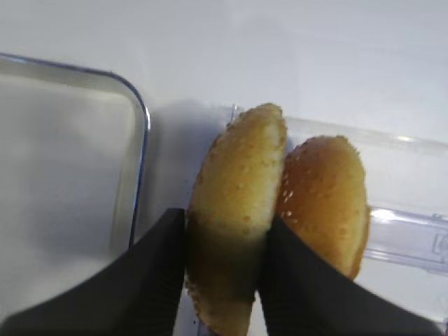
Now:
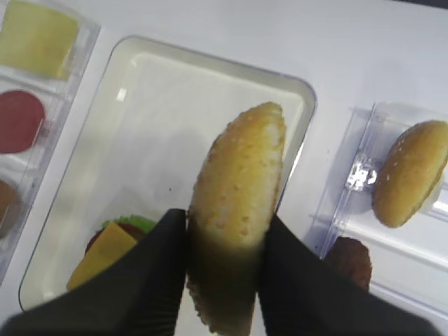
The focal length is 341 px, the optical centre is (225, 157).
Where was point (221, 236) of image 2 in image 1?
moved
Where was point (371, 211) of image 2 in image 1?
hidden
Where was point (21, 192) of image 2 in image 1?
out of view
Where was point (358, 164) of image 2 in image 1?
hidden
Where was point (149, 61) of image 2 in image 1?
out of view
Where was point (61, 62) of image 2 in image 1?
out of view
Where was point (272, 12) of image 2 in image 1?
out of view
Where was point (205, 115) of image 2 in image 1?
out of view
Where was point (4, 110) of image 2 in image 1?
out of view
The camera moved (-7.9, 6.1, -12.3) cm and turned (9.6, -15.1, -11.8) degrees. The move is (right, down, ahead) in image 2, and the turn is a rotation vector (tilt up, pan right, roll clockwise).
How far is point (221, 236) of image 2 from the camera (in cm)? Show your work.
Same point in image 1: it moved, so can't triangulate
Estimated depth ≈ 10.4 cm
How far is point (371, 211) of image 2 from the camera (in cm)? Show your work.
Same point in image 1: hidden, so can't triangulate
Estimated depth ≈ 33.5 cm
